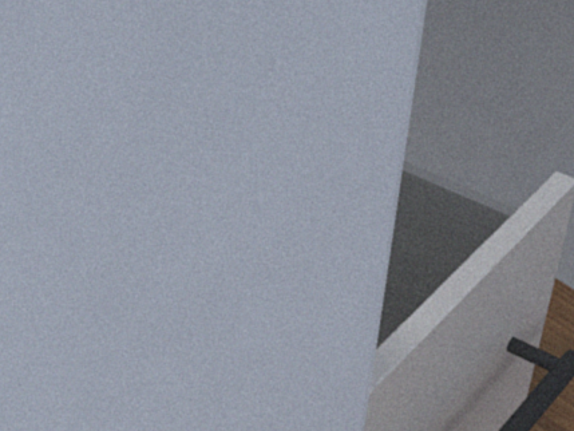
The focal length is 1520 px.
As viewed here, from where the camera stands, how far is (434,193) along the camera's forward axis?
0.780 metres

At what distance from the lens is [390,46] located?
323 mm

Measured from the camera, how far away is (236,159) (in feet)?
0.980

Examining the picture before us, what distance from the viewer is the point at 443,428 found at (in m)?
0.715

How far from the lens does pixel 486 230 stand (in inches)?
30.40

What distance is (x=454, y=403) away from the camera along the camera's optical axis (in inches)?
28.06

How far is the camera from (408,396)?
2.136ft

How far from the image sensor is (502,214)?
761 mm

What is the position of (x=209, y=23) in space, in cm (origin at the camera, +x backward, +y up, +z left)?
(-27.3, 3.4, 1.4)

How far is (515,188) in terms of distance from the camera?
7.677 ft

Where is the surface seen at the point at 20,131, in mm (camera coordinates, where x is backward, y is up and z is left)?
(-248, 14, 44)
